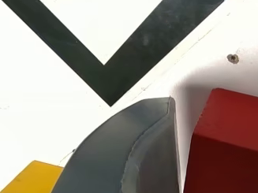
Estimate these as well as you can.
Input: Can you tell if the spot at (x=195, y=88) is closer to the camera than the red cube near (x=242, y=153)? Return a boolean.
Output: False
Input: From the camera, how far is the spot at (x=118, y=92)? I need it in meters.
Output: About 0.173 meters
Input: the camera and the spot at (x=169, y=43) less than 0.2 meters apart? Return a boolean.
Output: True
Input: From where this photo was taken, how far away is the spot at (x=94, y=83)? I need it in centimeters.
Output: About 17.7 centimeters
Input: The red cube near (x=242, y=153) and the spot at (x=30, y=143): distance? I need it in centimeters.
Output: About 16.6 centimeters
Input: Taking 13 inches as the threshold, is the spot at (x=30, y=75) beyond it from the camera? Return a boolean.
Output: False
